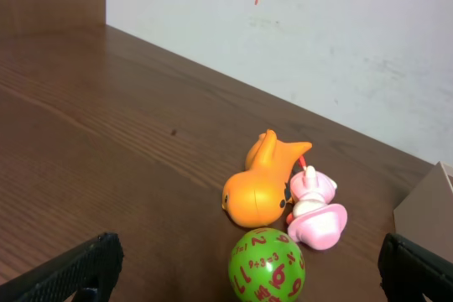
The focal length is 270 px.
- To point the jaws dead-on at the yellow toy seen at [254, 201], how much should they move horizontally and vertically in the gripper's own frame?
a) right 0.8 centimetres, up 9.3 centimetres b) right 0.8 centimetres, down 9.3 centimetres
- b) right 0.8 centimetres, down 9.3 centimetres
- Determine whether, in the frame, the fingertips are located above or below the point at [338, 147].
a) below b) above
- a) below
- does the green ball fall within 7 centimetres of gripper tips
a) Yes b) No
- b) No
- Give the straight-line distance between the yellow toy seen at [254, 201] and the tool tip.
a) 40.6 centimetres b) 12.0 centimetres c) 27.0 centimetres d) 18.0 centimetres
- d) 18.0 centimetres
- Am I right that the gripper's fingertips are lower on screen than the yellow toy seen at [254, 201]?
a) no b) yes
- b) yes
